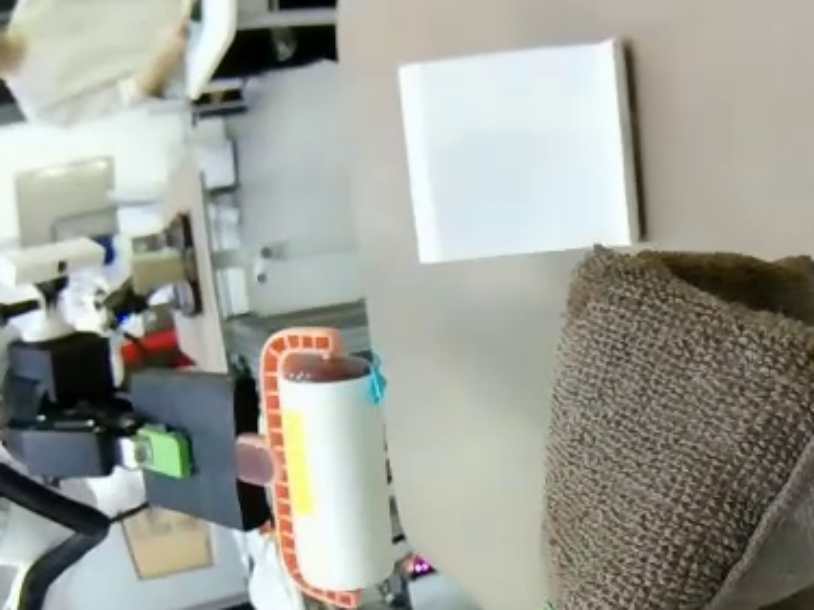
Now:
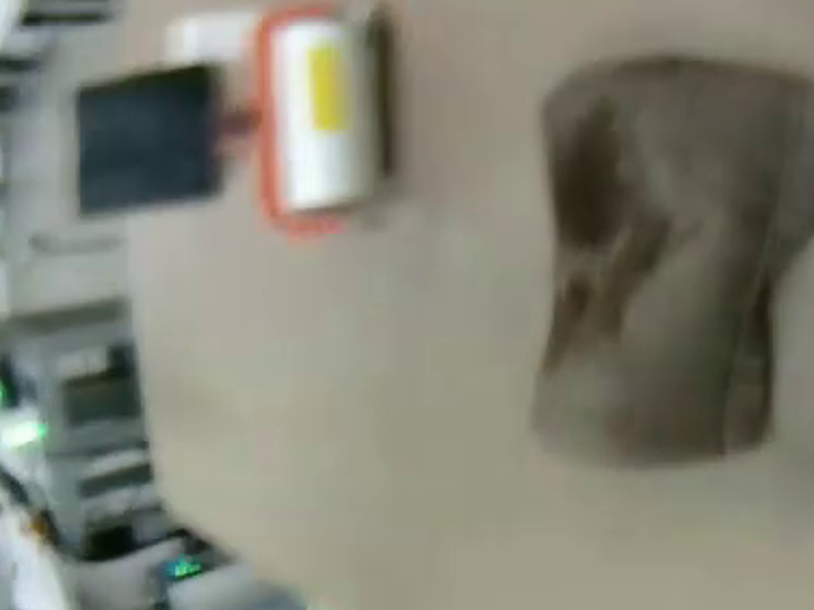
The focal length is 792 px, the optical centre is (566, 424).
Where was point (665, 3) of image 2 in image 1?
out of view
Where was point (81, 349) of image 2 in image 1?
hidden
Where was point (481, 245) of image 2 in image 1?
hidden
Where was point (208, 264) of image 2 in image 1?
[449, 308]
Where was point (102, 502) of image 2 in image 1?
hidden
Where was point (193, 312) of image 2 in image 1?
[435, 354]
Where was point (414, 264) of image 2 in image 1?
hidden
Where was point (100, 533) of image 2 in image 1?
hidden
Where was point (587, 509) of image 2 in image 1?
out of view
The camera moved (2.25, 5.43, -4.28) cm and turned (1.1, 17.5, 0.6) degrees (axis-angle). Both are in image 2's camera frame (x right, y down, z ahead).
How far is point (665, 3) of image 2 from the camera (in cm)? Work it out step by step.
Same point in image 1: out of view, so can't triangulate
Estimated depth: about 30.3 cm
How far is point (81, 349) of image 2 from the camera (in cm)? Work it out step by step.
Same point in image 1: hidden, so can't triangulate
Estimated depth: about 196.8 cm
